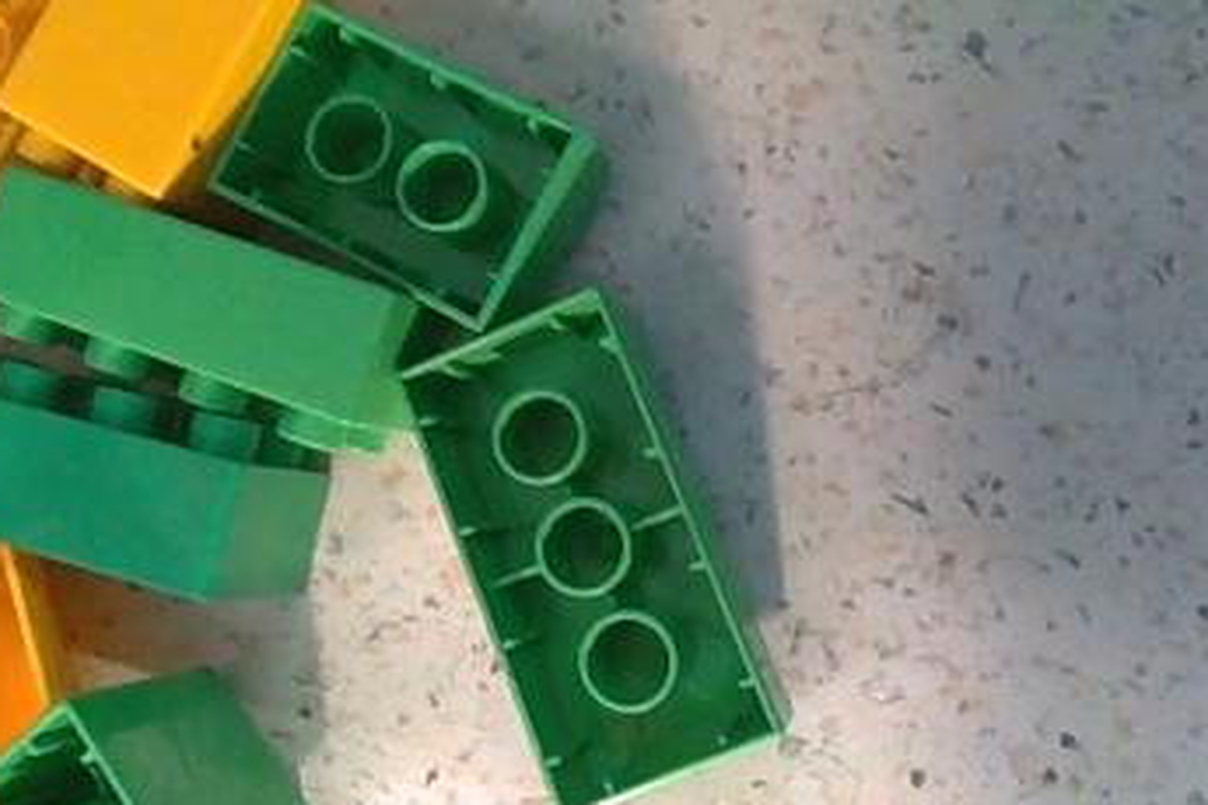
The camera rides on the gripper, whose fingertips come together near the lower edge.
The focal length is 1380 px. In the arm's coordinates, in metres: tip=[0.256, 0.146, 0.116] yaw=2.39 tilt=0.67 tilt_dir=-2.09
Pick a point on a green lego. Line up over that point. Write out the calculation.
Green lego: pixel (607, 593)
Going straight down, the gripper lands at: (772, 688)
Error right in the image ≈ -0.022 m
Error up in the image ≈ 0.011 m
Image right, in the arm's axes = (cos(yaw), sin(yaw)) = (cos(2.39), sin(2.39)) = (-0.731, 0.683)
Image up, in the arm's axes = (-sin(yaw), cos(yaw)) = (-0.683, -0.731)
Move = error right · image right + error up · image up = -0.022 · (-0.731, 0.683) + 0.011 · (-0.683, -0.731) = (0.009, -0.023) m
Goal = tip + move = (0.256, 0.146) + (0.009, -0.023) = (0.265, 0.123) m
Distance to move = √(0.009² + (-0.023)²) = 0.025 m
Lined up already (within 0.02 m)? 0.025 ≥ 0.02, so no
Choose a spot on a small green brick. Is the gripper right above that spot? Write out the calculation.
Small green brick: pixel (257, 330)
Going straight down, the gripper lands at: (772, 688)
Error right in the image ≈ -0.067 m
Error up in the image ≈ 0.047 m
Image right, in the arm's axes = (cos(yaw), sin(yaw)) = (cos(2.39), sin(2.39)) = (-0.731, 0.683)
Image up, in the arm's axes = (-sin(yaw), cos(yaw)) = (-0.683, -0.731)
Move = error right · image right + error up · image up = -0.067 · (-0.731, 0.683) + 0.047 · (-0.683, -0.731) = (0.017, -0.080) m
Goal = tip + move = (0.256, 0.146) + (0.017, -0.080) = (0.273, 0.066) m
Distance to move = √(0.017² + (-0.080)²) = 0.082 m
Lined up (within 0.02 m)? 0.082 ≥ 0.02, so no
